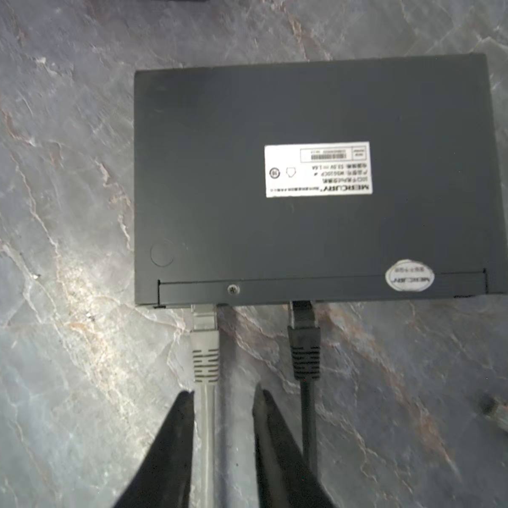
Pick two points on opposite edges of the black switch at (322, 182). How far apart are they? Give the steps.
Actual span: about 15.7 cm
Edges: (134, 191), (499, 174)
Span in pixels = sqrt((499 - 134)^2 + (191 - 174)^2) = 365 px
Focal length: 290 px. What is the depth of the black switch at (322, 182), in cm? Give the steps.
Depth = focal length * actual span / span in pixels = 290 * 15.7 / 365 = 12.5 cm
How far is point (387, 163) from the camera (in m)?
0.123
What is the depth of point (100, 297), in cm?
14.7
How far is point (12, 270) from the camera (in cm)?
14.9
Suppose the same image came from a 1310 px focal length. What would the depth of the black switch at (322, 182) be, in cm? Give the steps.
Depth = focal length * actual span / span in pixels = 1310 * 15.7 / 365 = 56.3 cm
